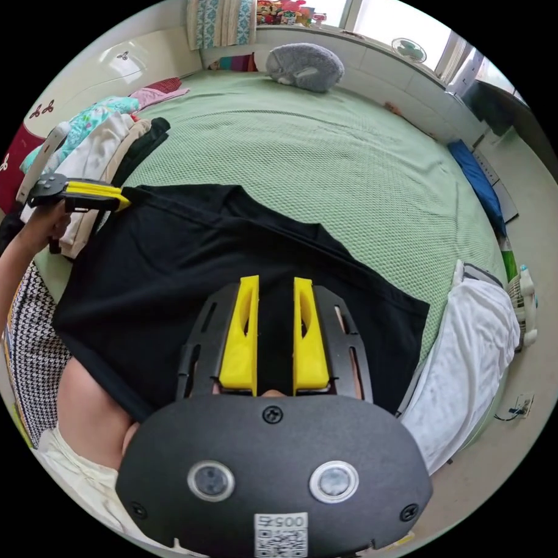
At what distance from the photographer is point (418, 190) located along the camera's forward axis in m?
0.282

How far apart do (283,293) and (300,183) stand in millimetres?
186

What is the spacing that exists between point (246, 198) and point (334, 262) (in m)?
0.147

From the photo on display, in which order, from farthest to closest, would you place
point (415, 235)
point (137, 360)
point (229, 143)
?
1. point (229, 143)
2. point (415, 235)
3. point (137, 360)

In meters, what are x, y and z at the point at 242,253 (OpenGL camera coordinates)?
(-0.043, 0.030, -0.195)

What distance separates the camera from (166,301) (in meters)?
0.175

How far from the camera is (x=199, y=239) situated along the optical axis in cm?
20.0

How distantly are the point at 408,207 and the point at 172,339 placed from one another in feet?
1.416

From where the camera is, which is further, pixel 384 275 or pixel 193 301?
pixel 384 275

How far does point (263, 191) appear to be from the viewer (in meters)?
0.240

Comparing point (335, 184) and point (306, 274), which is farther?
point (335, 184)

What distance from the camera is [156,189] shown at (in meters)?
0.228

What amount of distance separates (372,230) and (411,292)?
10.8 cm

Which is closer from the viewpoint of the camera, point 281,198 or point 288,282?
point 288,282

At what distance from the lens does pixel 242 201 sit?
8.65 inches

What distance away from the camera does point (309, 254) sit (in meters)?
0.196

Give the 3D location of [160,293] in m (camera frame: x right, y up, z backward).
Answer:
(-0.144, -0.017, -0.178)

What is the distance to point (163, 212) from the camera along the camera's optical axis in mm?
214

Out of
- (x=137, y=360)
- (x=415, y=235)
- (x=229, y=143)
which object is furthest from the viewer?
(x=229, y=143)

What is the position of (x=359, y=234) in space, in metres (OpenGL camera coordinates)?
(0.114, 0.064, -0.222)

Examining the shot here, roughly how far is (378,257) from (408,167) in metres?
0.354

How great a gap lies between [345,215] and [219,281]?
19.8 cm

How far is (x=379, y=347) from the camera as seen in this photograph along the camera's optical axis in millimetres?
170
